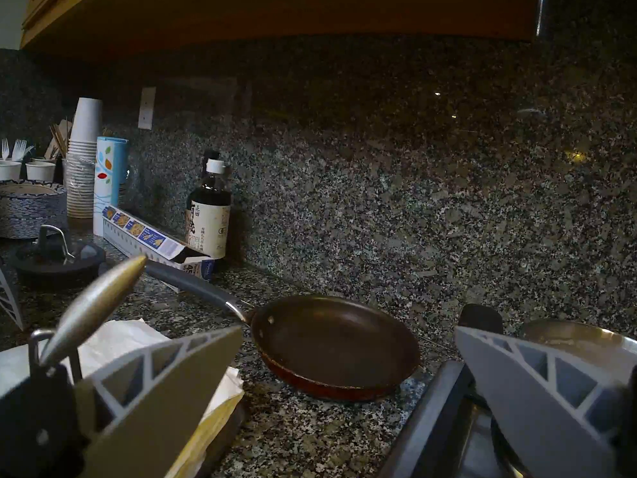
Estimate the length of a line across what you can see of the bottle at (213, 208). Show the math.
True size ≈ 7.9 cm
Edges: (186, 205), (229, 210)
Size in the image = √((229 − 186)² + (210 − 205)²) = 43 px
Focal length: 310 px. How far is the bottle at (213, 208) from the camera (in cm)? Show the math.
Distance from the camera = focal length × true size / size in the image = 310 × 7.9 / 43 = 57.0 cm
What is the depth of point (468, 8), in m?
0.34
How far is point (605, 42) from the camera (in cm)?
32.4
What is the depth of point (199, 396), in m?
0.08
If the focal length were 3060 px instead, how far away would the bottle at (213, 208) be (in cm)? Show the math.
Distance from the camera = focal length × true size / size in the image = 3060 × 7.9 / 43 = 562.2 cm
